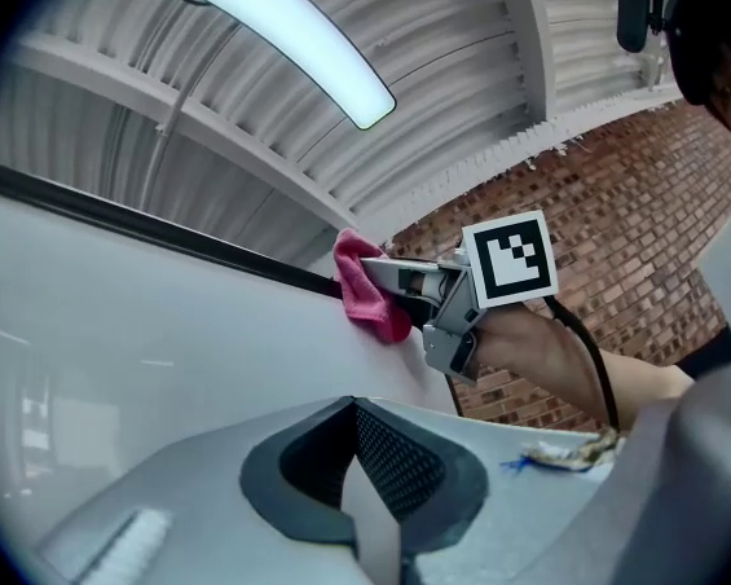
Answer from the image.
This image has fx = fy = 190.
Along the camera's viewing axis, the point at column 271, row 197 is 1.25m out.
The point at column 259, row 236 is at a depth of 1.53m.
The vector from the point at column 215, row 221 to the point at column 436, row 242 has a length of 1.59m.
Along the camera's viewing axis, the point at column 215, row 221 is 1.27m out.
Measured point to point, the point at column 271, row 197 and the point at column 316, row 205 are 0.35m apart.
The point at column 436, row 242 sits 1.09m from the camera.
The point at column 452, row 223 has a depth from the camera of 1.06m.
